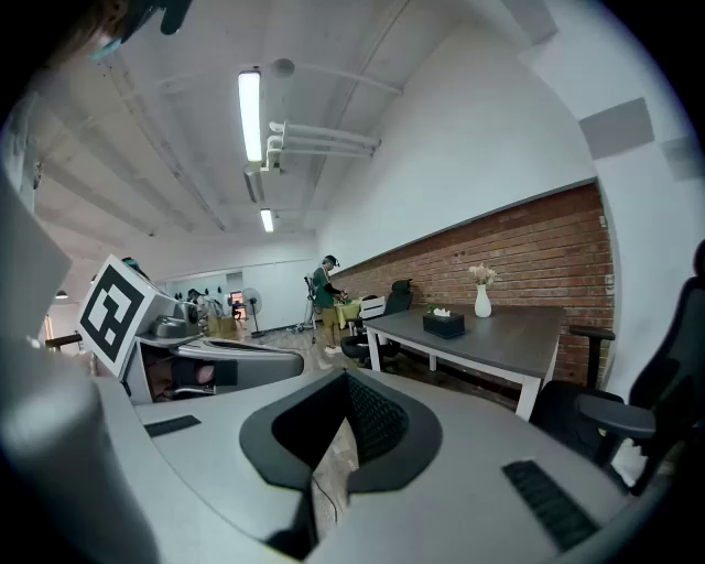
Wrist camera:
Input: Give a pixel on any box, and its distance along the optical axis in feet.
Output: x=445, y=323, 2.3 ft
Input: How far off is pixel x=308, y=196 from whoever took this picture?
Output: approximately 11.1 ft
